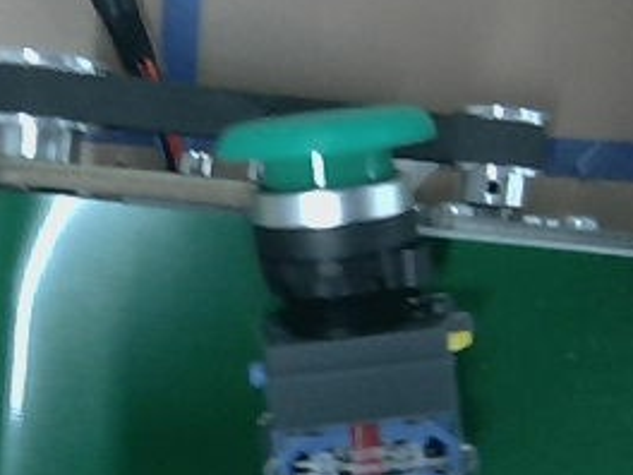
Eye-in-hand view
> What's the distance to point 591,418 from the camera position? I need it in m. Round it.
0.23 m
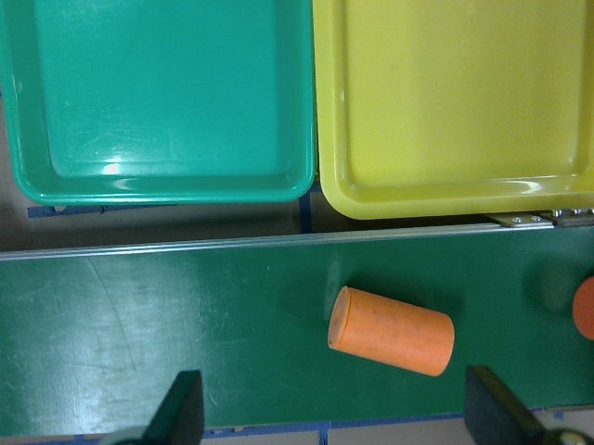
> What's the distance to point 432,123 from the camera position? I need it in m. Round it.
0.37 m
